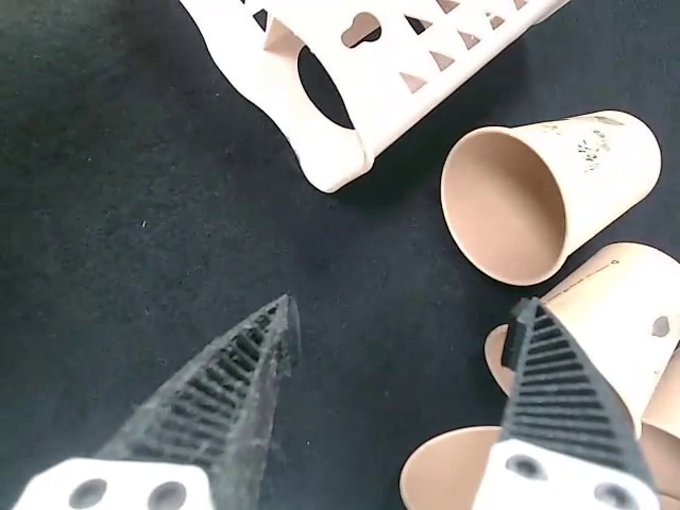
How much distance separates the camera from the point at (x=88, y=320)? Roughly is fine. 21cm
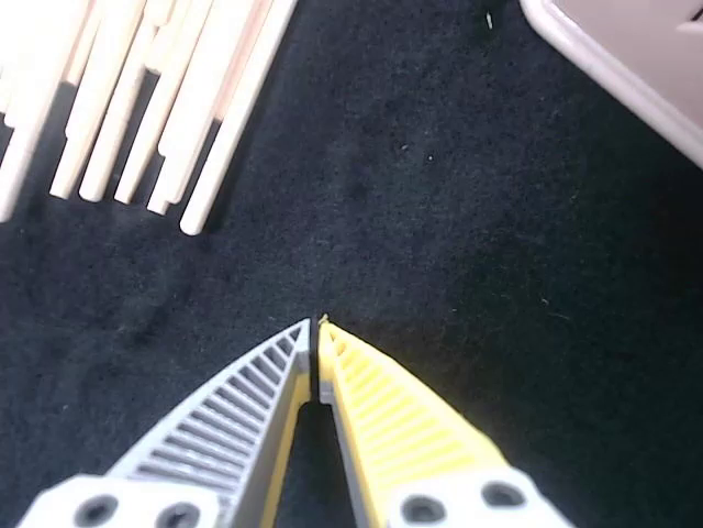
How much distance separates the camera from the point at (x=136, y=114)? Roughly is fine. 16cm
